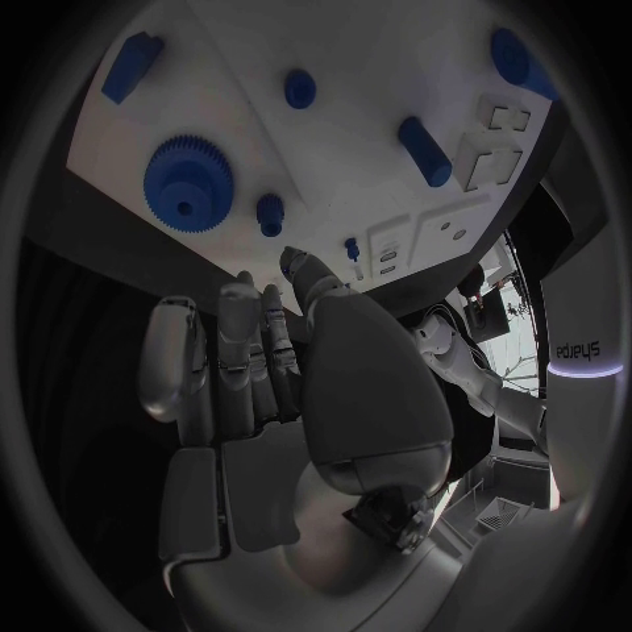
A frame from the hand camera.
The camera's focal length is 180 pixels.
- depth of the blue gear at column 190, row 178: 7.5 centimeters
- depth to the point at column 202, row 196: 8.5 centimeters
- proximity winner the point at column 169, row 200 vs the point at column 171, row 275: the point at column 169, row 200
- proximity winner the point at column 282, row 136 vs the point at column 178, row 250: the point at column 282, row 136
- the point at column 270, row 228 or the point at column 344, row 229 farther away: the point at column 344, row 229
